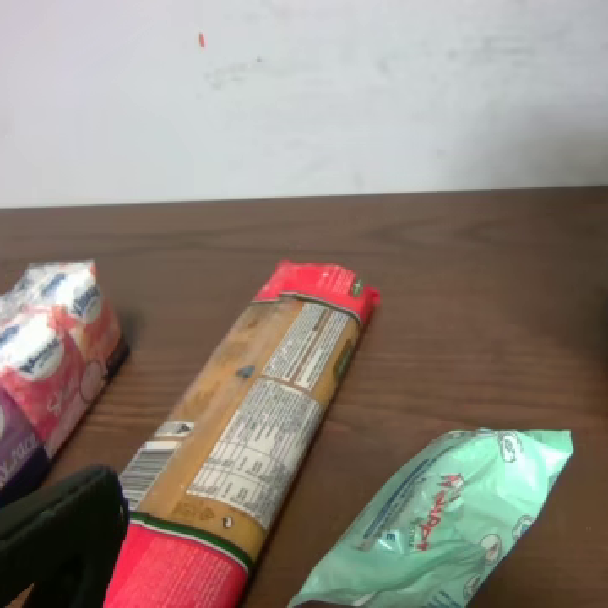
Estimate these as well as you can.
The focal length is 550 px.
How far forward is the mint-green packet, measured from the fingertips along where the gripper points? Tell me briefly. It's 3.6 inches.
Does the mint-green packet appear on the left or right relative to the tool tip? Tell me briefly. I'm going with right.
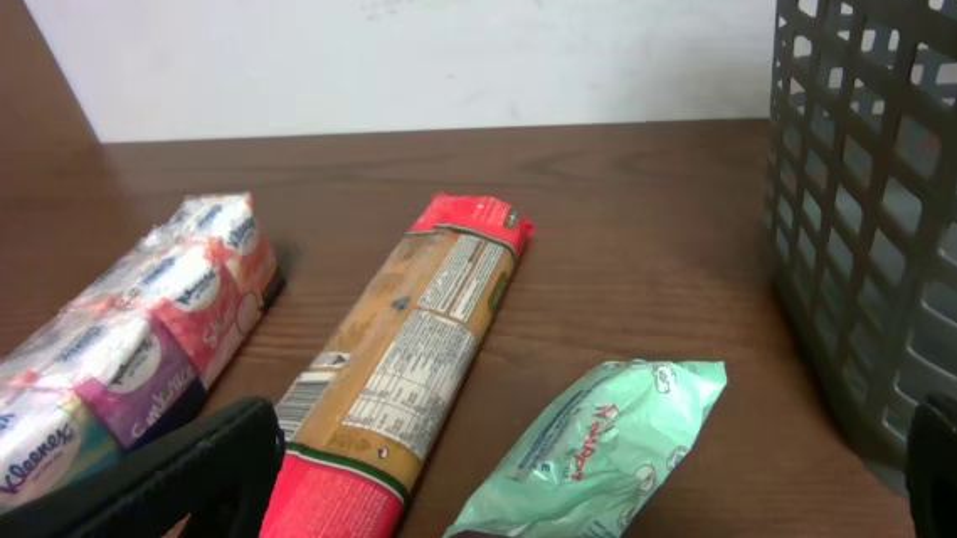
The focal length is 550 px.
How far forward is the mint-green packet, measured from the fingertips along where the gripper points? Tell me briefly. It's 3.6 inches.
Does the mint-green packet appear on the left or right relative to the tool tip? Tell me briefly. I'm going with right.
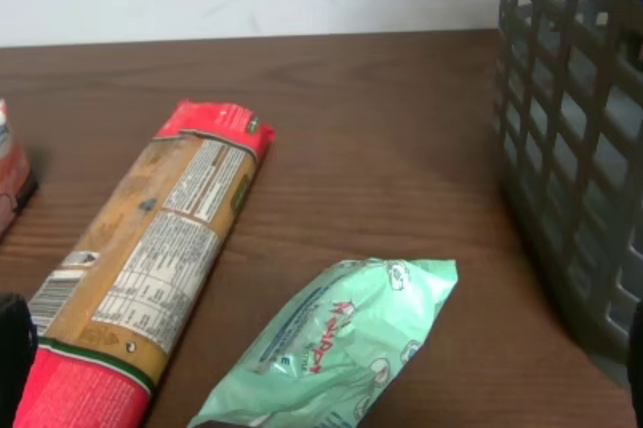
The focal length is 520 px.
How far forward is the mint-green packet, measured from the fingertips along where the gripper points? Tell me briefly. It's 3.6 inches.
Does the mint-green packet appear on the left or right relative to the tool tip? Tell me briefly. I'm going with right.
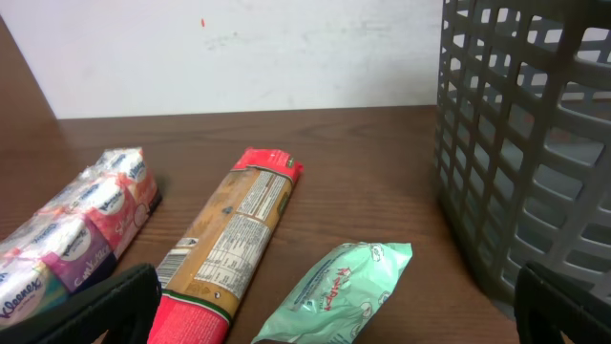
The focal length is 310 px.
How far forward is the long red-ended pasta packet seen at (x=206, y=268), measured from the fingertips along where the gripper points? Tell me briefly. It's 5.2 inches.
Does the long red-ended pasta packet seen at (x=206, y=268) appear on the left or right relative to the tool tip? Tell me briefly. I'm going with left.
